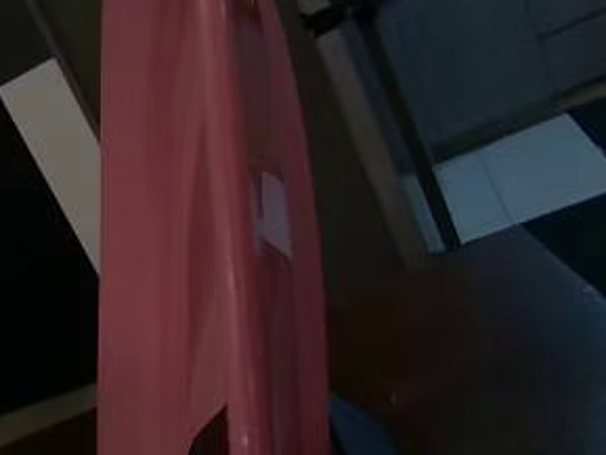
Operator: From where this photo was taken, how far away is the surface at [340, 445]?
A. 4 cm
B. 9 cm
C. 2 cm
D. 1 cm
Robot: B
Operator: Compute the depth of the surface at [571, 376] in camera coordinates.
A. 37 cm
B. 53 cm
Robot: B
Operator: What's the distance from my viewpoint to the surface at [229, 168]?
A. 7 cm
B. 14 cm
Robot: A
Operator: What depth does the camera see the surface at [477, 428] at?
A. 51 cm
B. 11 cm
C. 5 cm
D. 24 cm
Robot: A
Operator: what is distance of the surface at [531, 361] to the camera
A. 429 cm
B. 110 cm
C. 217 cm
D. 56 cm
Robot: D
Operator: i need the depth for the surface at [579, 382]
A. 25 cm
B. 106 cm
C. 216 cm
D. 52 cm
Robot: D
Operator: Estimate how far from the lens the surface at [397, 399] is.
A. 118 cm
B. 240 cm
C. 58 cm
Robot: C
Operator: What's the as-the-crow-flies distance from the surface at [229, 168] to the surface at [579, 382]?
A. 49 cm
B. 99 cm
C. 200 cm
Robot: A
